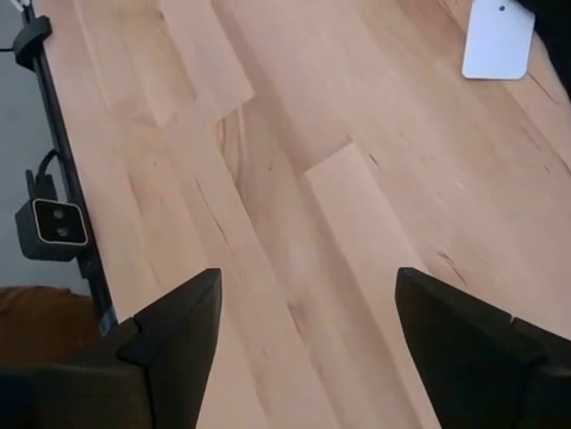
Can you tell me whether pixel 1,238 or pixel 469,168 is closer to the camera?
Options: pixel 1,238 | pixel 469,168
pixel 469,168
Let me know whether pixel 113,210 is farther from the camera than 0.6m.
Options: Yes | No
No
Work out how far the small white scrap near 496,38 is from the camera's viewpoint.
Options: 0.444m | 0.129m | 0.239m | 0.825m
0.239m
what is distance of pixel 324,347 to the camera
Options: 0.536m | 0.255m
0.255m
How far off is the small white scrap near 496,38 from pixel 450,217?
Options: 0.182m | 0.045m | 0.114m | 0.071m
0.114m
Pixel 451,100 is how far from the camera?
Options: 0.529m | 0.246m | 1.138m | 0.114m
0.246m
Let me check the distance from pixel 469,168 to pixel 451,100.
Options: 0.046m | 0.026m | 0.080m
0.046m
